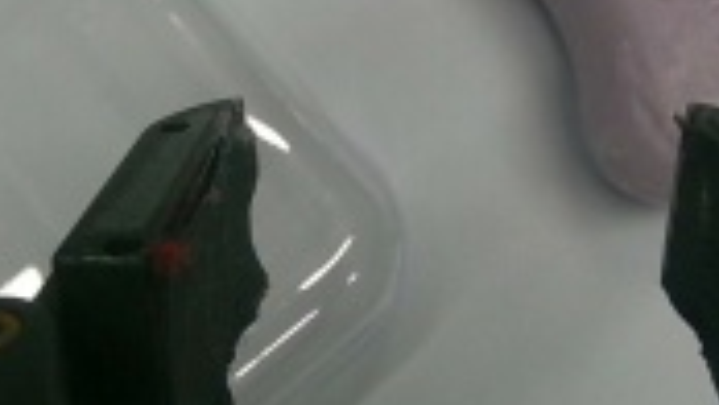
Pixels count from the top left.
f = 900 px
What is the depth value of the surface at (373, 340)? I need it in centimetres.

18.3 cm from the camera.

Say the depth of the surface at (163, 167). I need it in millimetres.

Around 88 mm.

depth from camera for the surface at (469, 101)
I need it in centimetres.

Depth: 19.8 cm.

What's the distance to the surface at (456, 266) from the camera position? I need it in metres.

About 0.187 m from the camera.

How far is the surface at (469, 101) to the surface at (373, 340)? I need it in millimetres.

roughly 57 mm

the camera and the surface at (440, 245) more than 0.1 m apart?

yep

